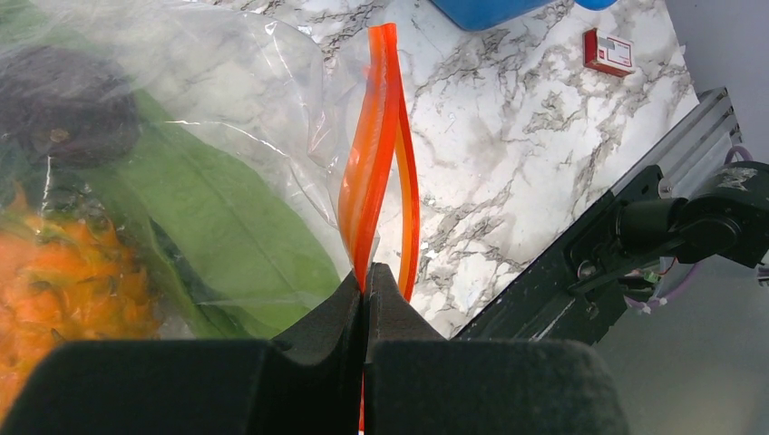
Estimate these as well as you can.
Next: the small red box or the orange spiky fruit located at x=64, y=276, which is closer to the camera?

orange spiky fruit

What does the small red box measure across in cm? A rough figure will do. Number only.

4

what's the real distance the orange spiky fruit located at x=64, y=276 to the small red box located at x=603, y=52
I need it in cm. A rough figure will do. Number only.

51

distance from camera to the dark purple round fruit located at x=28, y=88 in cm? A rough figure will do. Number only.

21

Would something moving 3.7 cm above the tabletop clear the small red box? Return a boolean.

True

